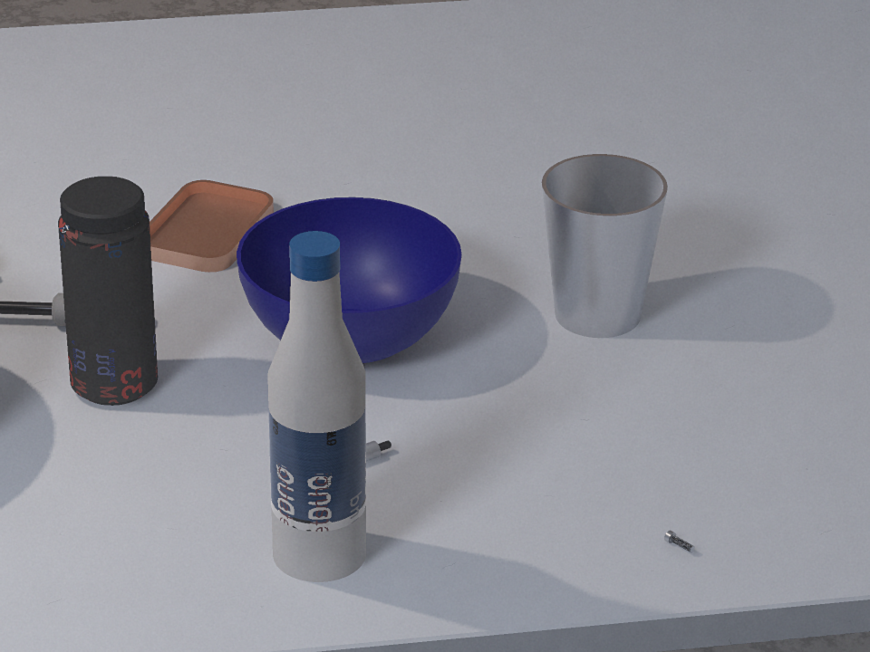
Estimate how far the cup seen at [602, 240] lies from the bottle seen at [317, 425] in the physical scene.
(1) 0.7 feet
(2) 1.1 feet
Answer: 2
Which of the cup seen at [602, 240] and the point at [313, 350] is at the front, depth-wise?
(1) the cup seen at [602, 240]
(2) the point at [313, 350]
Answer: 2
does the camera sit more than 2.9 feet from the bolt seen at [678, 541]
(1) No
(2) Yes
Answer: 2
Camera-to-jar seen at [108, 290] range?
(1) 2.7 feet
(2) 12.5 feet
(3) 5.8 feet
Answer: 3
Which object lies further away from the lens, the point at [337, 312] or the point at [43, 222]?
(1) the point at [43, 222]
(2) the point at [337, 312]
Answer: 1
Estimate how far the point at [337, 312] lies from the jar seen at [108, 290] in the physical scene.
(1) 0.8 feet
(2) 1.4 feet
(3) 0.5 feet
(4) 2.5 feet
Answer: 1
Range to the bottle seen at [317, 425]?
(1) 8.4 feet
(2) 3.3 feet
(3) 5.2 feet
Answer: 3
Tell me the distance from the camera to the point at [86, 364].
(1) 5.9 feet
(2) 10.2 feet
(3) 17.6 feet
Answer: 1
